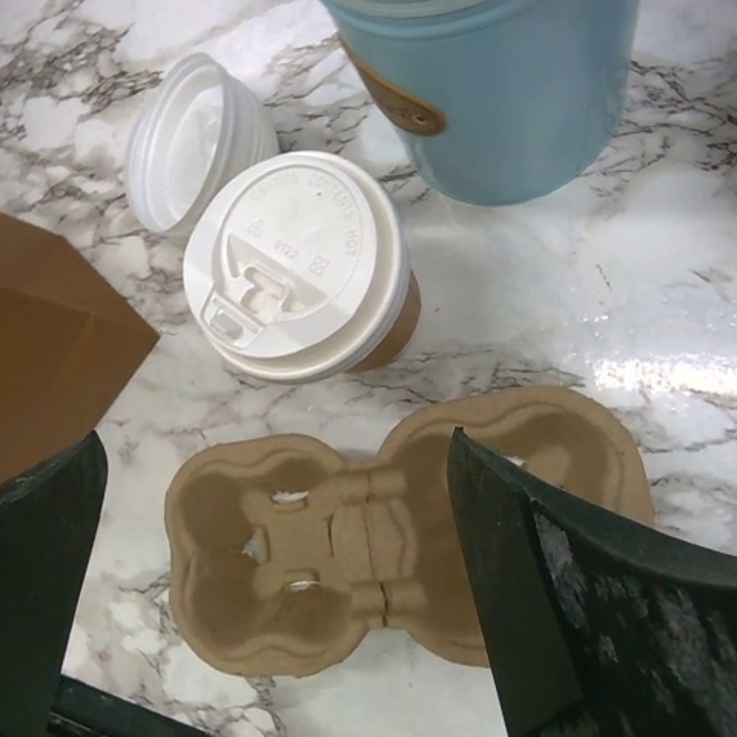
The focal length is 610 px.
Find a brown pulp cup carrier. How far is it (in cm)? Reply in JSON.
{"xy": [306, 548], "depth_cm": 31.1}
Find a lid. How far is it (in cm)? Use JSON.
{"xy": [180, 137], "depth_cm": 33.2}
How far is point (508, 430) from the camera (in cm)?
24.0
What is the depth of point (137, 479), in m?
0.360
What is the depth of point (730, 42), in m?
0.259
